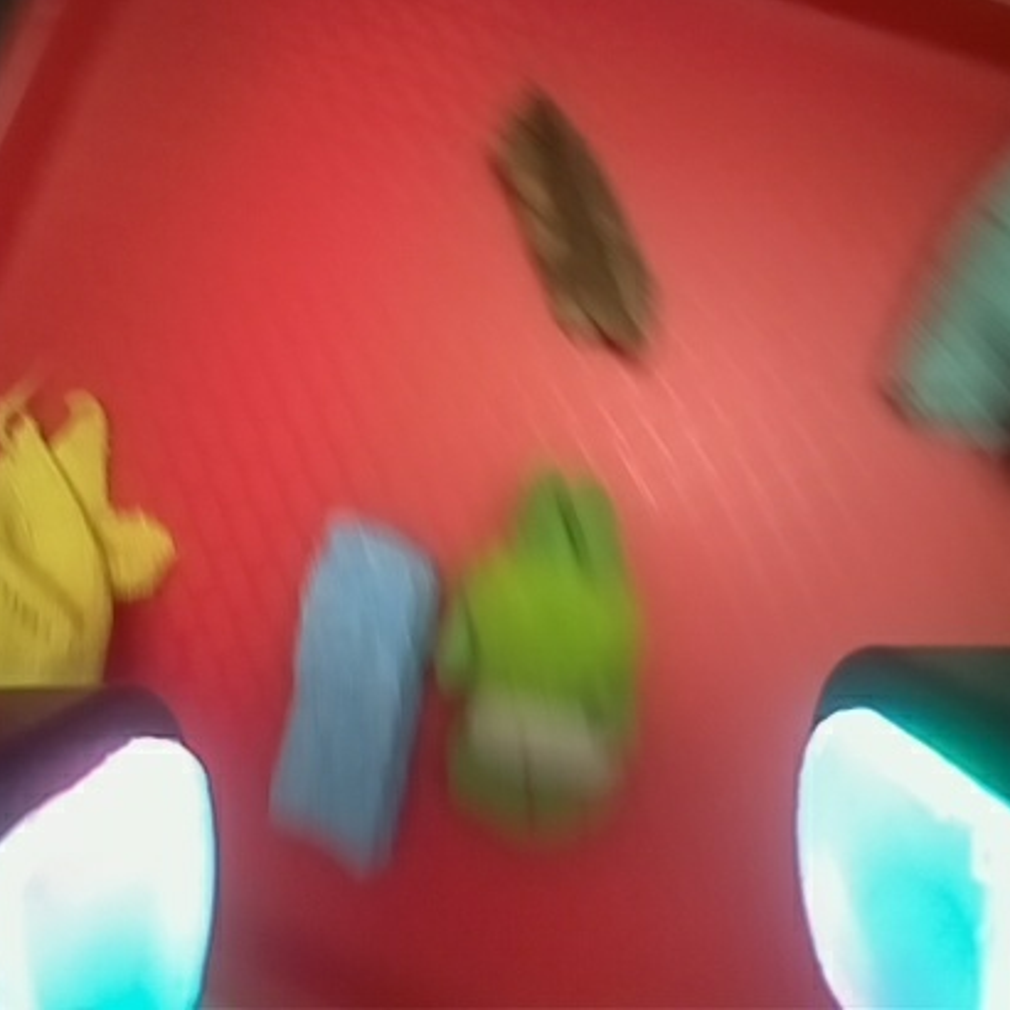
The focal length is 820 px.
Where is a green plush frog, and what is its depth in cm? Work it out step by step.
Position in the image: (535, 651)
Edges: (537, 479), (537, 836)
Apparent size = 836 - 479 = 357 px
True size ≈ 7.6 cm
Distance from the camera = focal length * true size / apparent size = 820 * 7.6 / 357 = 17.5 cm
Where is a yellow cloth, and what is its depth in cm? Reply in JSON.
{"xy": [11, 580], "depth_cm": 18.4}
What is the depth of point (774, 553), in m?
0.198
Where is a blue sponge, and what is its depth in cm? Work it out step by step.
Position in the image: (365, 626)
Edges: (326, 847), (384, 529)
Apparent size = sqrt((384 - 326)^2 + (847 - 529)^2) = 323 px
True size ≈ 7.3 cm
Distance from the camera = focal length * true size / apparent size = 820 * 7.3 / 323 = 18.5 cm
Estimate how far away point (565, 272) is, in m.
0.208
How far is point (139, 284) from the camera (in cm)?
22.1
